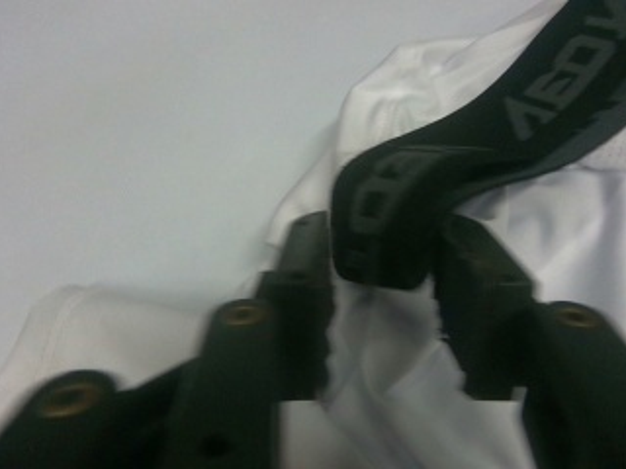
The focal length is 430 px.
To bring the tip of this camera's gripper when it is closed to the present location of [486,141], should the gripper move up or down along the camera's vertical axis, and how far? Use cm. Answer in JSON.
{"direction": "up", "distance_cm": 3.3}

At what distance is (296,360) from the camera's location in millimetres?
80

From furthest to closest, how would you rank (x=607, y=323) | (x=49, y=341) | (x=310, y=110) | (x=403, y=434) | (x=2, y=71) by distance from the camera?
(x=2, y=71)
(x=310, y=110)
(x=49, y=341)
(x=403, y=434)
(x=607, y=323)

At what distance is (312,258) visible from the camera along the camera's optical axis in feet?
0.286

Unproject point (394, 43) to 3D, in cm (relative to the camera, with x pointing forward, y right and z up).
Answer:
(19.1, 3.7, 8.7)

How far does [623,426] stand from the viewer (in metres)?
0.047

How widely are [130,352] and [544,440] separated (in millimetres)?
104

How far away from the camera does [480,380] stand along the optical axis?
0.250 feet

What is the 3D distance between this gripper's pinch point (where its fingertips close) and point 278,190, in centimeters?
6.2

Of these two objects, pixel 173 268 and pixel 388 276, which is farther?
pixel 173 268

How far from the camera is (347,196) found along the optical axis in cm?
11.0

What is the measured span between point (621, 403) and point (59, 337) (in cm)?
13.7

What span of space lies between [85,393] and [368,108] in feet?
0.390

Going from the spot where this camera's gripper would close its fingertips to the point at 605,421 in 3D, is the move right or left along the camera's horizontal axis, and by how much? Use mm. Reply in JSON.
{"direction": "right", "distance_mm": 17}

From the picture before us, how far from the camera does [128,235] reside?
15.9 centimetres

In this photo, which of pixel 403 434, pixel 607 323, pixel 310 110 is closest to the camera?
pixel 607 323

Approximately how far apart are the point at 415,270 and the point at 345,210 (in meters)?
0.023

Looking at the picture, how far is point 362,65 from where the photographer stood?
18.6cm

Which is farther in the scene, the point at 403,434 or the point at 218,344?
the point at 403,434

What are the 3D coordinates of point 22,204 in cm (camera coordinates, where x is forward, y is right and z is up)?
(17.3, -11.3, 1.2)

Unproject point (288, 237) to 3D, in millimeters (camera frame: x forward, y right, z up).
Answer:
(96, -5, -1)

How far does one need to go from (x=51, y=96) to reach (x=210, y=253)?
119mm

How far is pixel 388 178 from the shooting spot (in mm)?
105

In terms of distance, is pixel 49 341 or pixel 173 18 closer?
pixel 49 341

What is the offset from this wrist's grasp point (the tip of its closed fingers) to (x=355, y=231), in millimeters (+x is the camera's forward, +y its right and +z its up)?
(-8, -8, 8)

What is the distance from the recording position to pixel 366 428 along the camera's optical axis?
0.104 metres

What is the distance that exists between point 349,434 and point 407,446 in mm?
15
